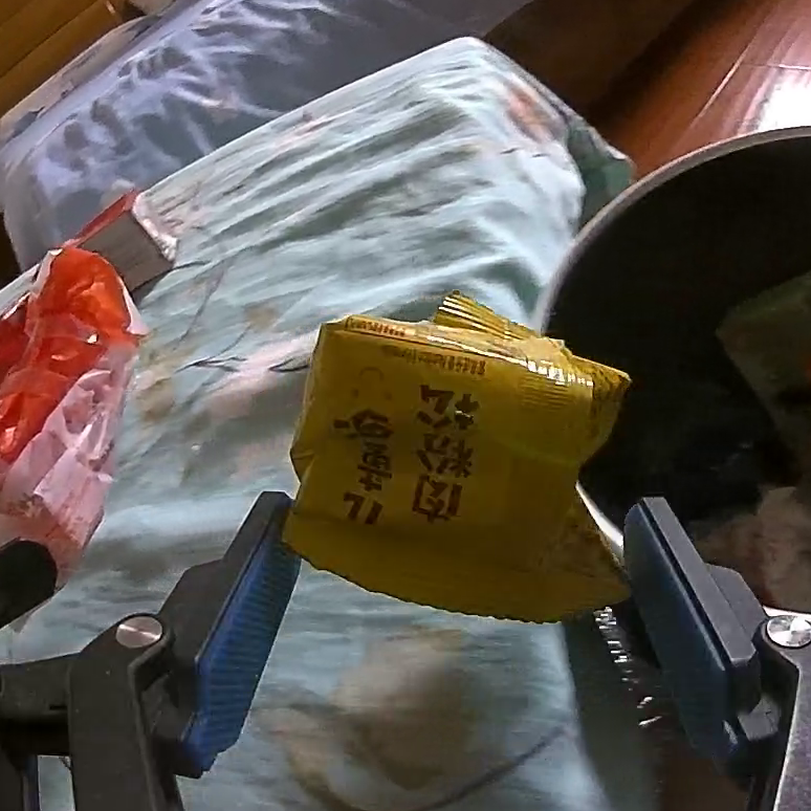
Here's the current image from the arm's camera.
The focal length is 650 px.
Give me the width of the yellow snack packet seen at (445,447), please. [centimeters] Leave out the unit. 4.9
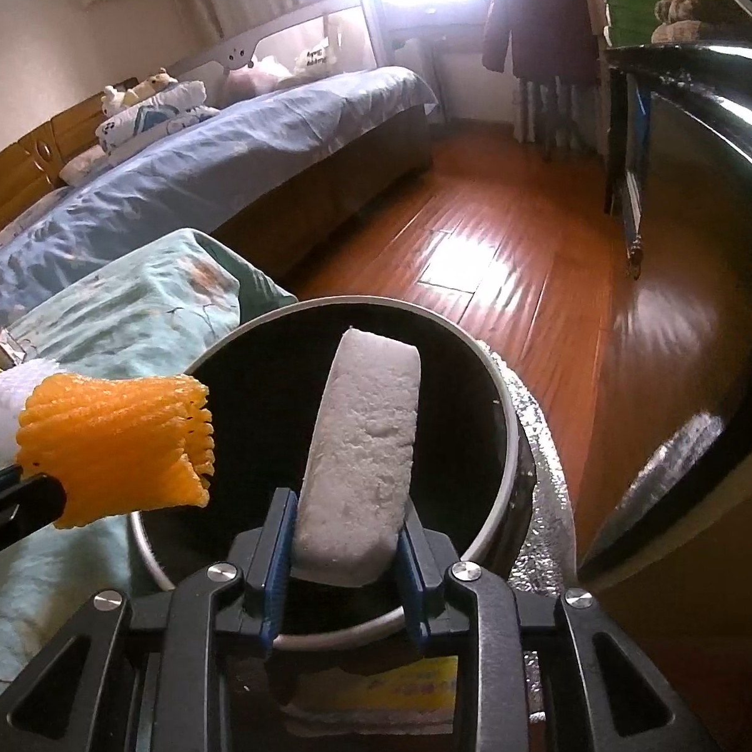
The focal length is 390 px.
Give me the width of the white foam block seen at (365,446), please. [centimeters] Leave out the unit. 2.9
